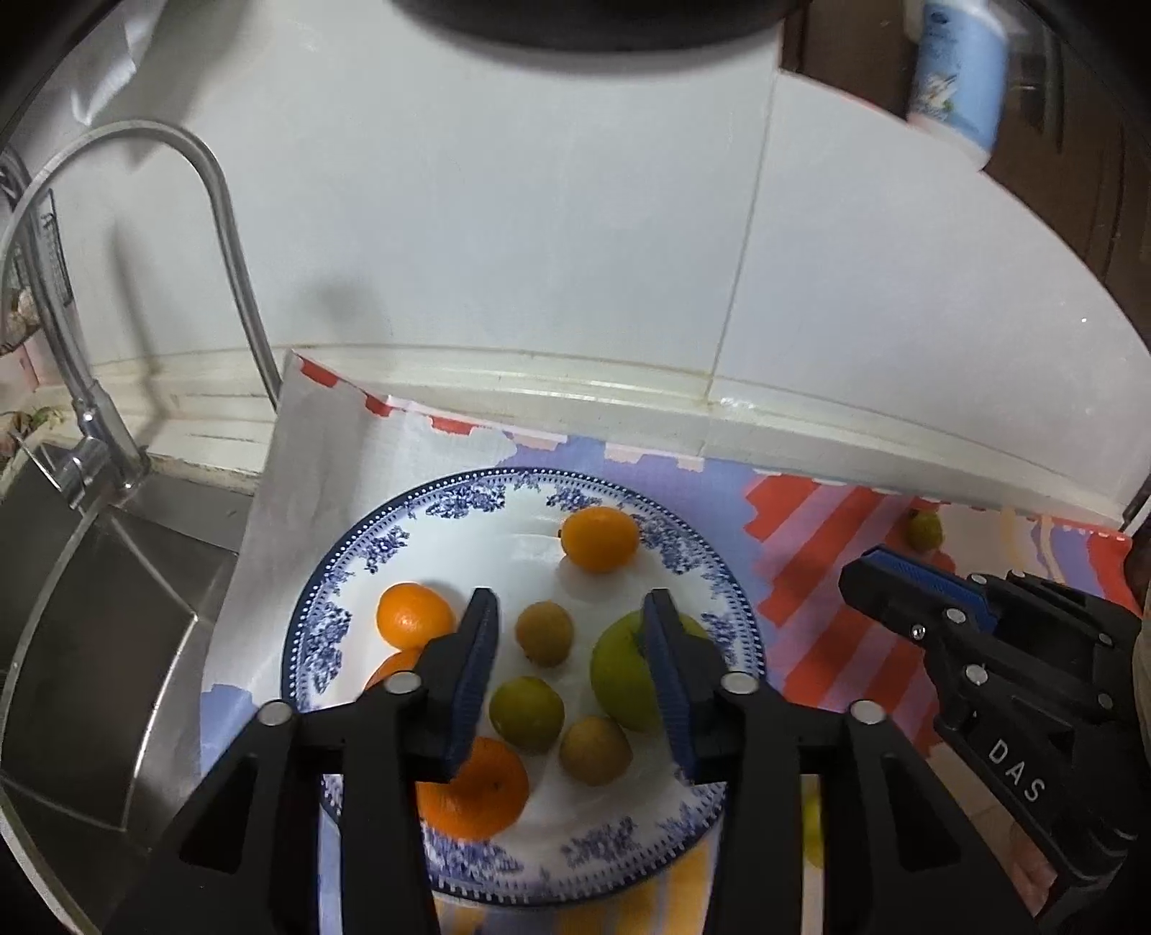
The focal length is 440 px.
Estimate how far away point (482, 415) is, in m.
0.27
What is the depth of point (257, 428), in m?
0.29
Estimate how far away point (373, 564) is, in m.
0.20
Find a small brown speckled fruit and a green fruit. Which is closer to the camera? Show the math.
Small brown speckled fruit: pixel (545, 631), depth ≈ 17.6 cm
Green fruit: pixel (525, 709), depth ≈ 14.8 cm
Depths: 14.8 < 17.6
Closer: green fruit
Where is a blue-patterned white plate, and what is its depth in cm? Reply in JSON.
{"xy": [457, 534], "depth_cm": 22.5}
